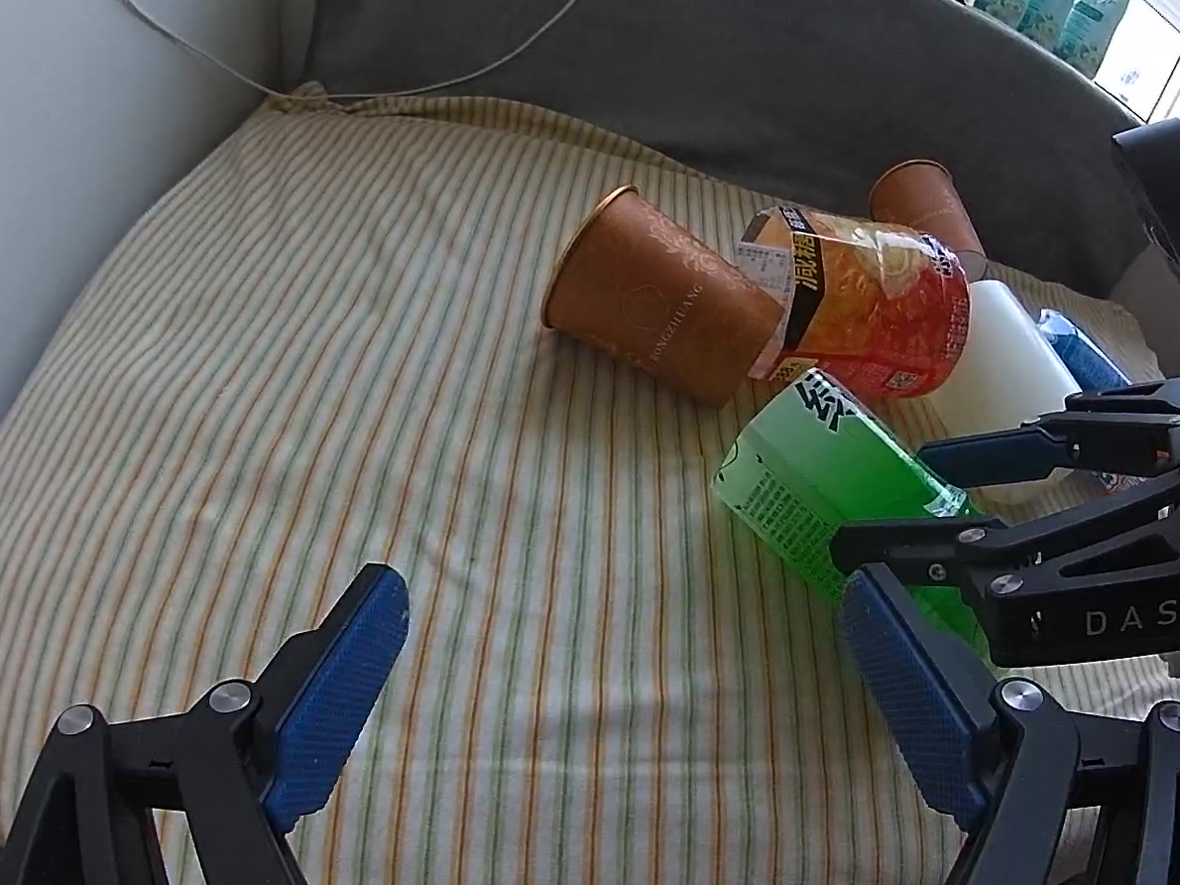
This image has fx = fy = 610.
Teleop here, how wide is the brown paper cup located at (x=634, y=283) so I can set the jaws? Tell me briefly.
Answer:
56 mm
Find the distance between the grey backrest and the camera. Tell me briefly.
Answer:
Around 390 mm.
From the image, estimate how long the brown paper cup located at (x=634, y=283) really is. Answer in a sentence.
Answer:
That's around 83 mm.
